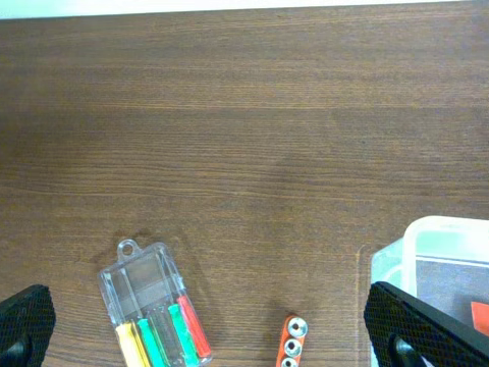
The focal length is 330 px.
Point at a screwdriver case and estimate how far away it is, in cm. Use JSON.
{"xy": [160, 332], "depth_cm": 29.8}
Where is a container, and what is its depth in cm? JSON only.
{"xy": [460, 261], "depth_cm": 29.8}
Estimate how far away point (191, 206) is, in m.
0.34
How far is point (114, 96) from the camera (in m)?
0.40
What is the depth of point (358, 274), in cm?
30.4
